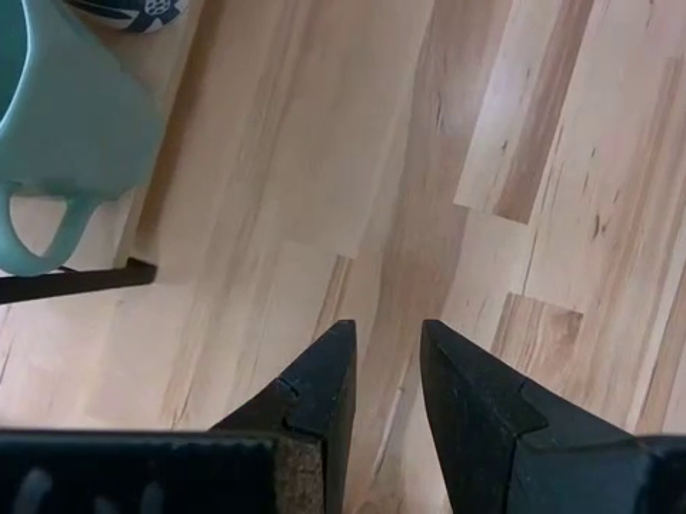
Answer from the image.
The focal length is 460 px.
Project the fingertip-to-teal mug near (26, 119) vector onto the approach axis: how long is it?
1: 5.2 inches
2: 2.2 inches
3: 1.4 inches
4: 3.4 inches
2
Move the jaws to point at the teal mug near (26, 119): how far each way?
1: 4.5 inches to the right, 1.9 inches up
2: 4.5 inches to the right, 1.9 inches down
3: 4.5 inches to the left, 1.9 inches up
4: 4.5 inches to the left, 1.9 inches down
3
